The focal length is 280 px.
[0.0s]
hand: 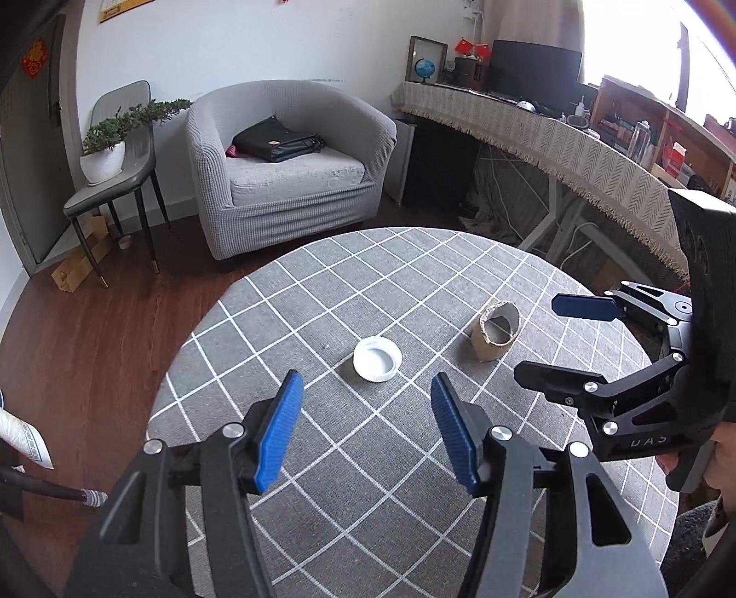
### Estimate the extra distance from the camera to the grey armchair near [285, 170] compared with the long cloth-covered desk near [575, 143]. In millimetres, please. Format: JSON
{"answer_mm": 268}

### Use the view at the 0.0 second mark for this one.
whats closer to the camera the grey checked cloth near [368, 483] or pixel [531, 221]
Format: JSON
{"answer": "grey checked cloth near [368, 483]"}

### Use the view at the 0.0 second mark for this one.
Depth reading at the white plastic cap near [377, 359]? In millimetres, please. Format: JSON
{"answer_mm": 189}

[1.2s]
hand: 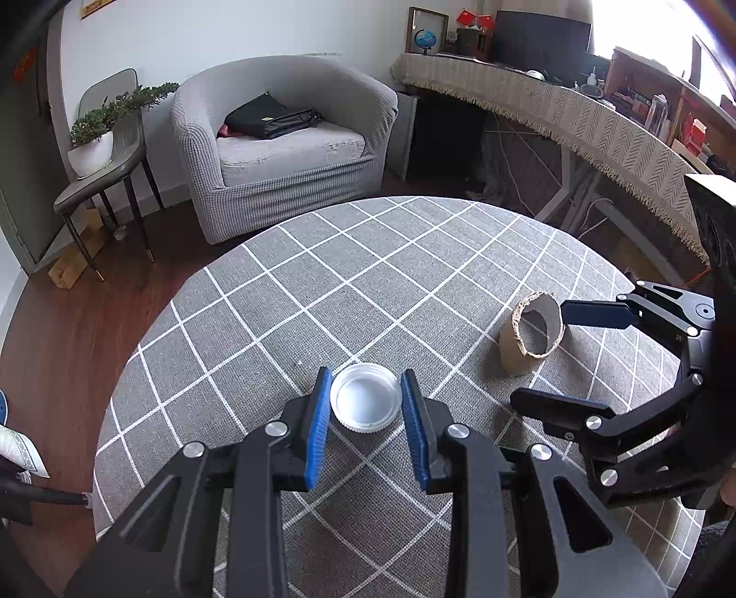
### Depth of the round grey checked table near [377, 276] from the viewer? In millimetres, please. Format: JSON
{"answer_mm": 178}

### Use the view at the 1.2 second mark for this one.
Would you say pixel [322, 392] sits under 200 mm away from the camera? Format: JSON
{"answer": true}

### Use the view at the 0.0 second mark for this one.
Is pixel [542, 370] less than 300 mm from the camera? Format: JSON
{"answer": true}

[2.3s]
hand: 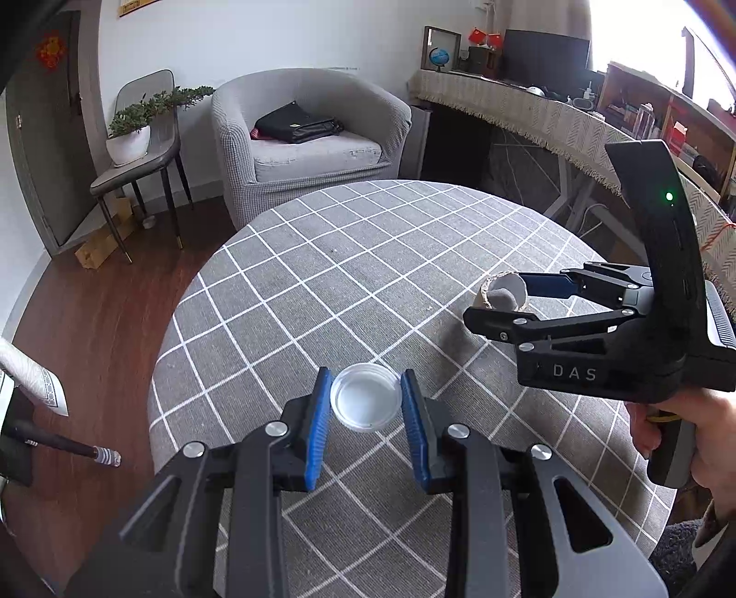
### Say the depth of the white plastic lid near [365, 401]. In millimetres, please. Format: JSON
{"answer_mm": 114}

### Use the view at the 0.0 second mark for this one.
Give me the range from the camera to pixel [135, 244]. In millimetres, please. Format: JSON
{"answer_mm": 1081}

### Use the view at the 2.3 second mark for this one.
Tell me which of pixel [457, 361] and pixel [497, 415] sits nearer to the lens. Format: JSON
{"answer": "pixel [497, 415]"}

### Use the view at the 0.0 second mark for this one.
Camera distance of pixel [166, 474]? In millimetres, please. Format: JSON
{"answer_mm": 53}

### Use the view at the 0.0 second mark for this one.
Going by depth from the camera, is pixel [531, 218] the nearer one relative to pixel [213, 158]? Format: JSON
{"answer": false}

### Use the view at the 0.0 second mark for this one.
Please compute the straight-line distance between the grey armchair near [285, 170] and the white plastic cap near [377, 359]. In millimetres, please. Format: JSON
{"answer_mm": 835}

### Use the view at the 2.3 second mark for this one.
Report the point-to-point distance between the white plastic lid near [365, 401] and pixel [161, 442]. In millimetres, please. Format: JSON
{"answer_mm": 121}

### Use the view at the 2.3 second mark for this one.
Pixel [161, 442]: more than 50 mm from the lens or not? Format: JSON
{"answer": true}

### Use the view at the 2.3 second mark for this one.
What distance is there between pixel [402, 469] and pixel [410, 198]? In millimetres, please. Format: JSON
{"answer_mm": 281}

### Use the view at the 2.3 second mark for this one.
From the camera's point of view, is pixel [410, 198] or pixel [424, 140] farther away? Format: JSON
{"answer": "pixel [424, 140]"}

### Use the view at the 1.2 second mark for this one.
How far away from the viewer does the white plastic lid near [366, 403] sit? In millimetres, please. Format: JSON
{"answer_mm": 115}

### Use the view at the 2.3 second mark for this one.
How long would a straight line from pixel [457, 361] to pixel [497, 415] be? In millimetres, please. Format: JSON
{"answer_mm": 43}

